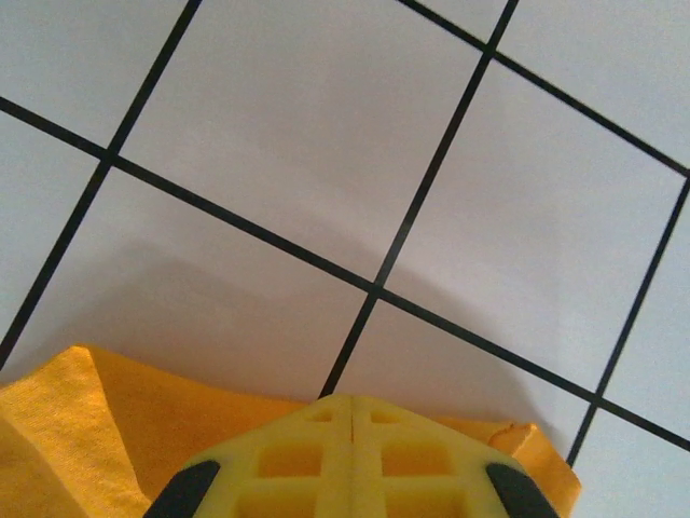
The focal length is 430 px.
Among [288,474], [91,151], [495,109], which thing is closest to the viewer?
[288,474]

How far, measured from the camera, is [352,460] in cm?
6.5

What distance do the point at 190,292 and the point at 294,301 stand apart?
3.5cm

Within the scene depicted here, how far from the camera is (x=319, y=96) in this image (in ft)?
0.491

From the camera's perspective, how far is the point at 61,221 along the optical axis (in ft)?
0.447

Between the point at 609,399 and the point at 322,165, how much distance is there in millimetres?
144

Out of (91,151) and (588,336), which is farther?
(588,336)

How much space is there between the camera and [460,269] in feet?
0.516

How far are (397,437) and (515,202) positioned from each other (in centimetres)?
11.7

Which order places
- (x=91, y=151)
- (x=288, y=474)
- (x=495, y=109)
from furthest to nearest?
(x=495, y=109)
(x=91, y=151)
(x=288, y=474)

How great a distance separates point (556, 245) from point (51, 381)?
0.181 metres

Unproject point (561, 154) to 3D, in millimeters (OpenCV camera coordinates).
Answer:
(84, -41, 164)

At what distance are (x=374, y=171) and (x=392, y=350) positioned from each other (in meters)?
0.064

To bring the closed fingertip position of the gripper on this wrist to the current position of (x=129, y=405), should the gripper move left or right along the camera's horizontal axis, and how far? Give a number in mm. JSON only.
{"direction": "left", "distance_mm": 70}

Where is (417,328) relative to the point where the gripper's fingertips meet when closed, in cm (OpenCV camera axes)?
(2.6, -1.0, 6.1)

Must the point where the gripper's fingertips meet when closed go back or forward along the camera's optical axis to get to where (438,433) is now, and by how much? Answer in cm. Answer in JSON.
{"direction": "back", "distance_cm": 2.1}

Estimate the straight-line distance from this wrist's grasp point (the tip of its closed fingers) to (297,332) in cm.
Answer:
5.7

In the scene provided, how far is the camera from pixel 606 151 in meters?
0.167

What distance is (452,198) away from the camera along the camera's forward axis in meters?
0.157

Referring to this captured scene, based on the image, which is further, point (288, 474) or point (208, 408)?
point (208, 408)

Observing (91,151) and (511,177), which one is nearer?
(91,151)

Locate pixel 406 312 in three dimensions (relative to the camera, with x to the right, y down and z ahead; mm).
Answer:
(23, 18, 154)

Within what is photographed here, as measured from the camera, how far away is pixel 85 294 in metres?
0.137

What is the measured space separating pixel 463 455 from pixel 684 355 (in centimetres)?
16.1

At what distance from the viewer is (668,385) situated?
0.171 meters

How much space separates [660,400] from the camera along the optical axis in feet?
0.558

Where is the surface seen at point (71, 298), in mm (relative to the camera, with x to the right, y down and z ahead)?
(-88, 12, 136)
